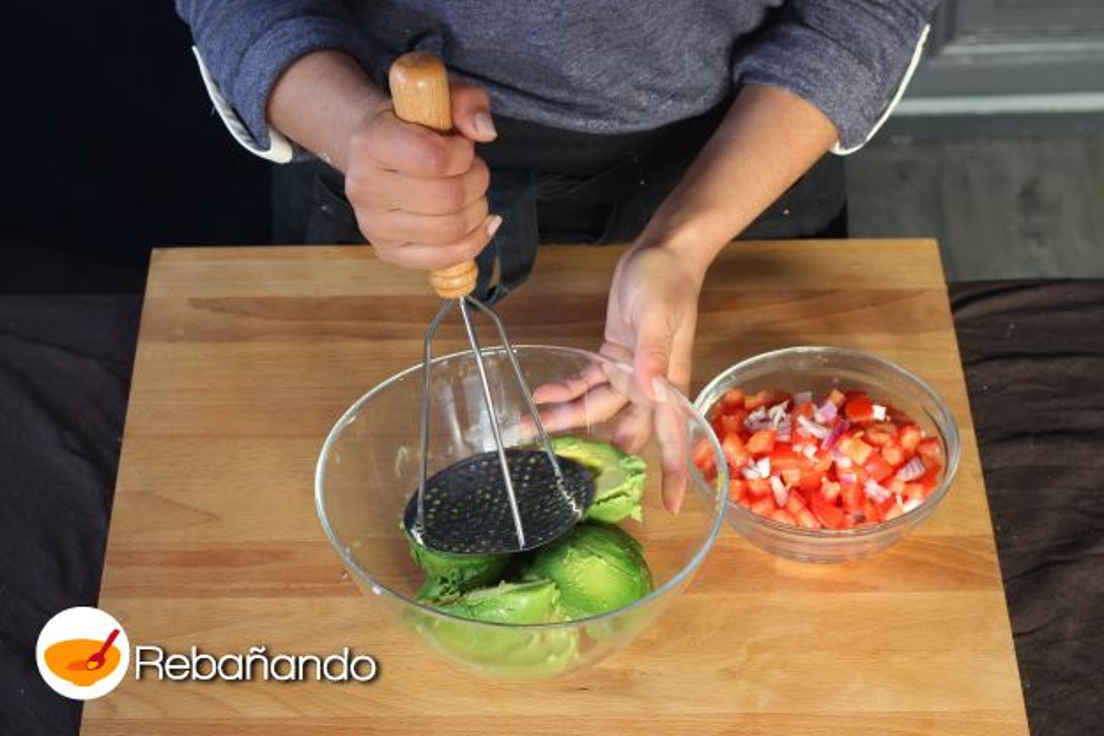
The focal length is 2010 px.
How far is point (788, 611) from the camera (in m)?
1.118
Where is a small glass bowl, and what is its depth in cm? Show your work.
Pixel: (821, 383)
Opposite edges: (821, 347), (860, 556)
Size in pixels = √((860 - 821)² + (556 - 347)²) = 213 px
True size ≈ 12.7 cm
Depth = focal length · true size / size in pixels = 2010 · 12.7 / 213 = 119.8 cm
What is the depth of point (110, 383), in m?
1.312
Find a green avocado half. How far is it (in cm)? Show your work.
Pixel: (505, 639)
Opposite edges: (416, 621), (577, 637)
Size in pixels = √((577 - 416)² + (637 - 621)²) = 162 px
True size ≈ 8.3 cm
Depth = focal length · true size / size in pixels = 2010 · 8.3 / 162 = 103.0 cm
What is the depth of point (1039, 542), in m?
1.233
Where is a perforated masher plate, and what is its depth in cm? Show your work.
Pixel: (487, 503)
Opposite edges: (404, 521), (593, 485)
Size in pixels = √((593 - 404)² + (521 - 485)²) = 192 px
True size ≈ 10.4 cm
Depth = focal length · true size / size in pixels = 2010 · 10.4 / 192 = 108.9 cm
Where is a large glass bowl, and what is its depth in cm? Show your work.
Pixel: (464, 432)
Opposite edges: (315, 485), (722, 506)
Size in pixels = √((722 - 315)² + (506 - 485)²) = 408 px
True size ≈ 22.8 cm
Depth = focal length · true size / size in pixels = 2010 · 22.8 / 408 = 112.3 cm
